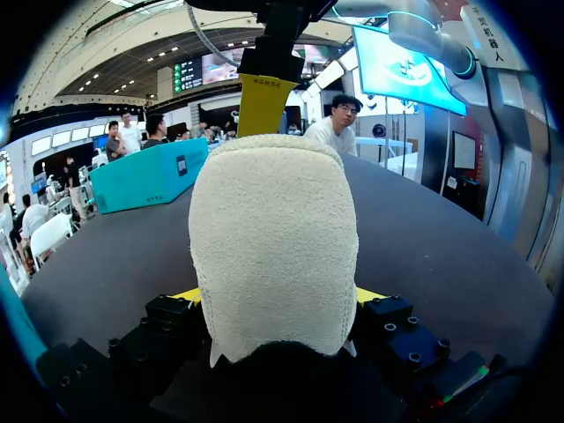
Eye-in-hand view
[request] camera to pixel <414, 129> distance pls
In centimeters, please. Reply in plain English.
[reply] Seen from the camera, pixel <414, 129> lies at a depth of 217.9 cm.
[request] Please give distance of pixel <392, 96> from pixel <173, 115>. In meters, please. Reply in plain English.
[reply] Measured point to point, pixel <392, 96> and pixel <173, 115> are 7.001 m apart.
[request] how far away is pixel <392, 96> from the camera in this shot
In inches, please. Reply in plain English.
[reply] The depth of pixel <392, 96> is 38.9 in.
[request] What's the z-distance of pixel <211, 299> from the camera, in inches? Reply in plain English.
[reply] The distance between the lens and pixel <211, 299> is 2.2 in.
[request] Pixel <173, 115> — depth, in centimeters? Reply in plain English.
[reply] The depth of pixel <173, 115> is 528.3 cm.
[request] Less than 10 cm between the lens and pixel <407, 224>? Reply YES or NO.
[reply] NO.
